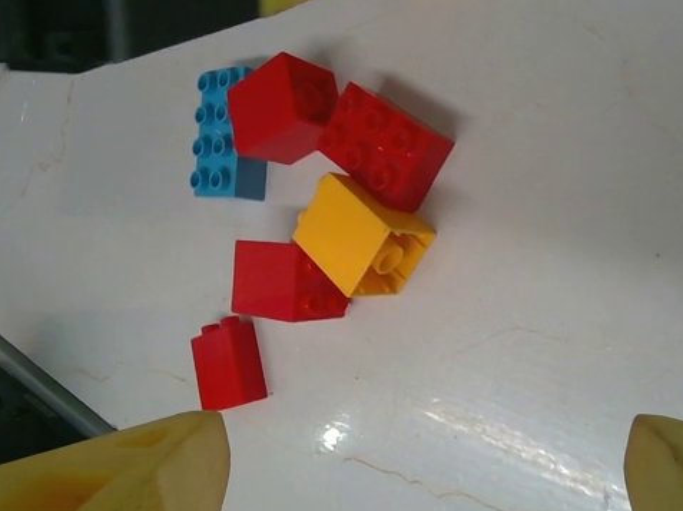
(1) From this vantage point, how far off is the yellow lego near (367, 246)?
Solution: approximately 20.3 cm
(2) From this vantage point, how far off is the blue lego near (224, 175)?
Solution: approximately 26.6 cm
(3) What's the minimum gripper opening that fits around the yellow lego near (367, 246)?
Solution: approximately 3.4 cm
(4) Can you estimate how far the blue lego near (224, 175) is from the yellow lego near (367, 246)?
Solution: approximately 10.2 cm
